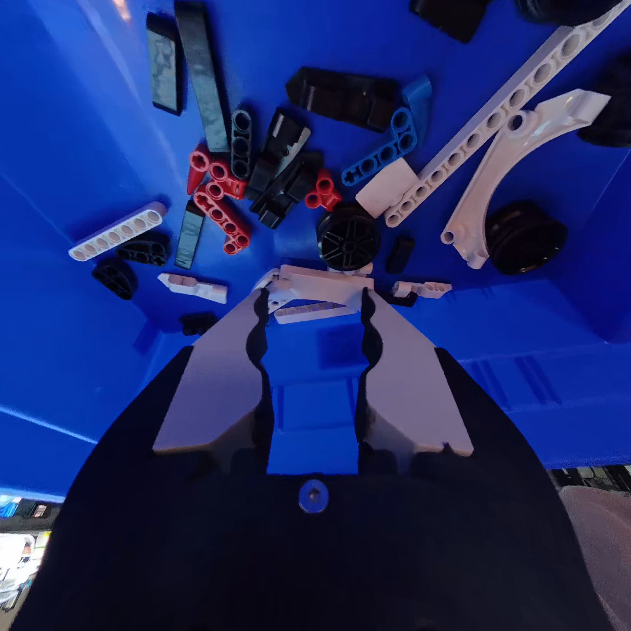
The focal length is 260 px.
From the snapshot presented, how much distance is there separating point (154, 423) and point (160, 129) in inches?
4.17

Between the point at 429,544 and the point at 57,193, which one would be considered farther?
the point at 57,193

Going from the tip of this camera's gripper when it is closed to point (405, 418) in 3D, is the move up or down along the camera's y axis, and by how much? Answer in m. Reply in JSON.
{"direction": "down", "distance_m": 0.041}

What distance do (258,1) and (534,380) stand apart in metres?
0.188

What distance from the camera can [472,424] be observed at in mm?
68

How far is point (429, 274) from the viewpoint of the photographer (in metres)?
0.164

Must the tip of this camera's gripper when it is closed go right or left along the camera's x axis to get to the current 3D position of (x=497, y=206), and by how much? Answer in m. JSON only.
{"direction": "right", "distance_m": 0.091}

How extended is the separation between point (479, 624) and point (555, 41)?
15.0 cm

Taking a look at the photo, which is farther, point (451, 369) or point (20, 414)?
point (20, 414)

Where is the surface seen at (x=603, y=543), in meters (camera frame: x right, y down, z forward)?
(0.227, 0.179, 0.209)

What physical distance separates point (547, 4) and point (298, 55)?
7.2 cm

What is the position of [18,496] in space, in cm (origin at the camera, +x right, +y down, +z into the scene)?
(-12.6, 7.7, 11.3)

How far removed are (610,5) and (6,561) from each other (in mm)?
2508

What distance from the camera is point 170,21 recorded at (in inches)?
3.15

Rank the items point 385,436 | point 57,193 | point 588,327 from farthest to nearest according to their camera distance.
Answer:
point 588,327 > point 57,193 > point 385,436

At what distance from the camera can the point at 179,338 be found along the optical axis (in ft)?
0.620

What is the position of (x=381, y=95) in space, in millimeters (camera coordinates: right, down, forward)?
(23, -78, 94)

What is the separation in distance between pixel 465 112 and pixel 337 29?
0.055 m

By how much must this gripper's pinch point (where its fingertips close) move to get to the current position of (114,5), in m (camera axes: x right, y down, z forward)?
(-0.059, -0.077, -0.075)

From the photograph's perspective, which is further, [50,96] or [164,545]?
[50,96]

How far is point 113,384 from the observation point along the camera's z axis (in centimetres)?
15.4

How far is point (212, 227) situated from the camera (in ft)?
0.434

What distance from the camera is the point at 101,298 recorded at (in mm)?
150

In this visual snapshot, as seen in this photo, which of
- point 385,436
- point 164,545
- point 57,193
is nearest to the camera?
point 164,545

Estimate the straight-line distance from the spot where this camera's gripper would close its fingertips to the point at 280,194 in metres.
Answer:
0.055

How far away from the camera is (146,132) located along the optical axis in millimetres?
102

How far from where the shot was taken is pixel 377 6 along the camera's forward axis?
0.264 feet
